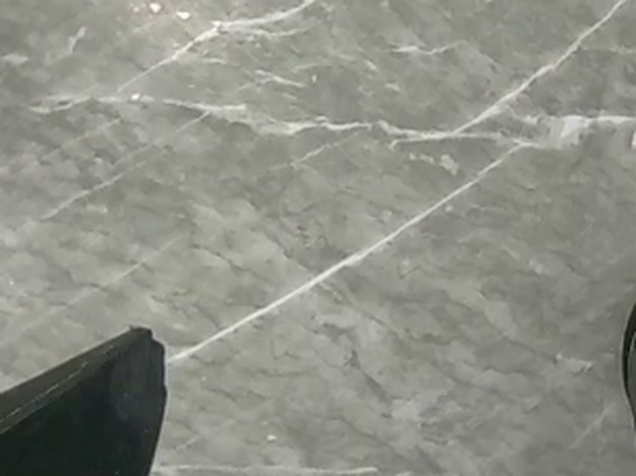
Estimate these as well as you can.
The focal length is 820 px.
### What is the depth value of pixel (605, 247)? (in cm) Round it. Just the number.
35

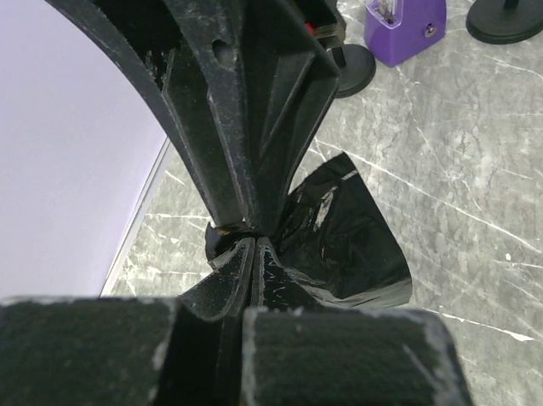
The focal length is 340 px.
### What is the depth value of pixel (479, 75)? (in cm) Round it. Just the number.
49

